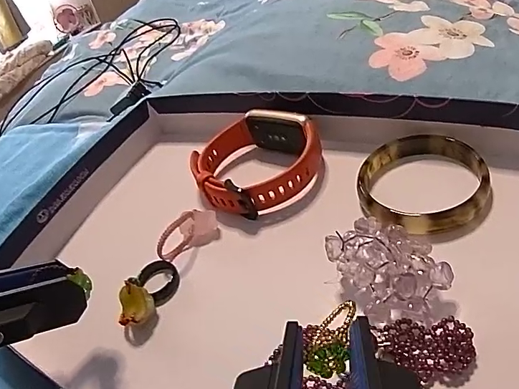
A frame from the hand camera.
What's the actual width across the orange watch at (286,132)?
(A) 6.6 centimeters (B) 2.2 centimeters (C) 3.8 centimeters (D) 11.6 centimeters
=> (A)
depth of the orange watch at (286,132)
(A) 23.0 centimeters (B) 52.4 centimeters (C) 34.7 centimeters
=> (A)
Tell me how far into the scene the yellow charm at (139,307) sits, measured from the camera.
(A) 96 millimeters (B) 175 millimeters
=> (B)
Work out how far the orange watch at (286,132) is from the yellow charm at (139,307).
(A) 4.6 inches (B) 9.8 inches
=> (A)
